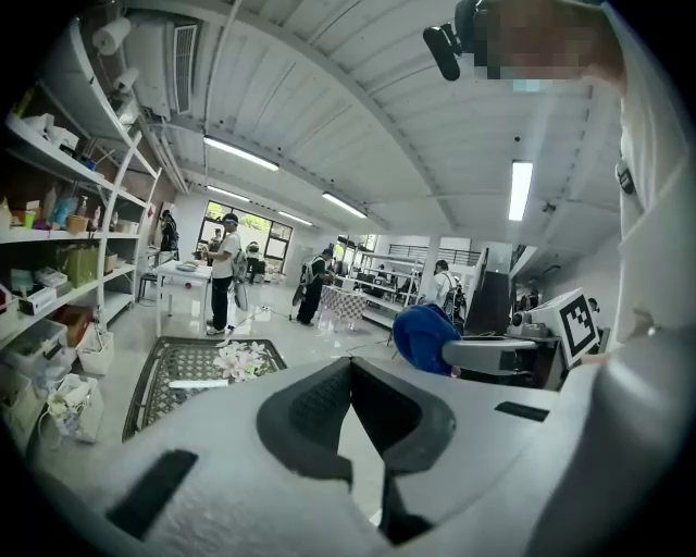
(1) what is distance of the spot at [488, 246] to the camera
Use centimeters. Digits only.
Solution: 606.7
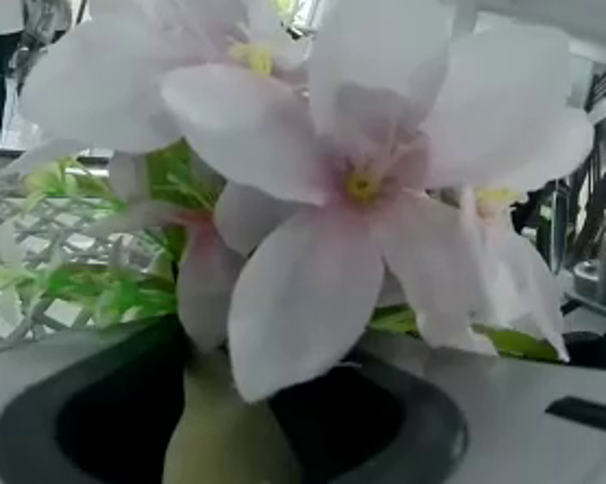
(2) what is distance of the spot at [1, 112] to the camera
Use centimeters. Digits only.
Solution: 106.6
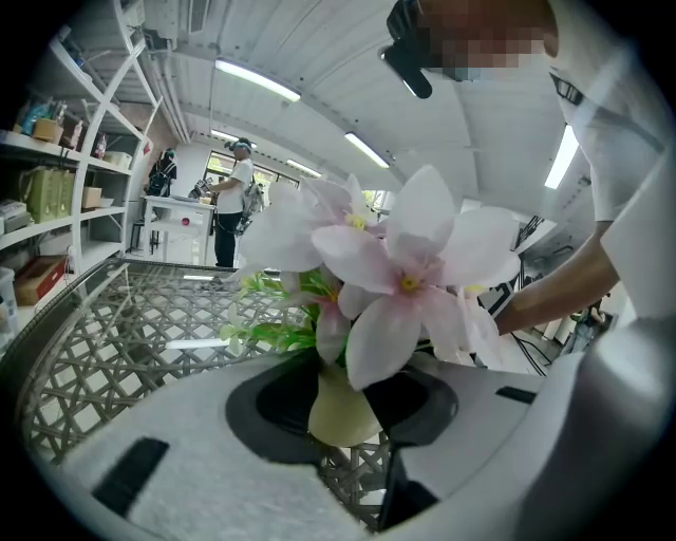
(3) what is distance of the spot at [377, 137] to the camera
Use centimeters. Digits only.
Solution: 256.4
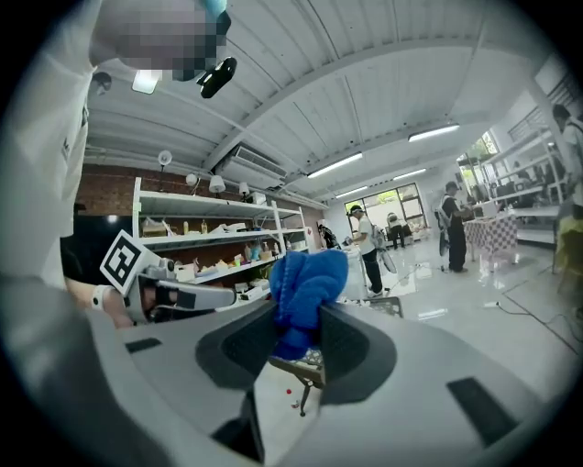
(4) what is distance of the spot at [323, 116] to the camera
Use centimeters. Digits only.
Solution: 174.1
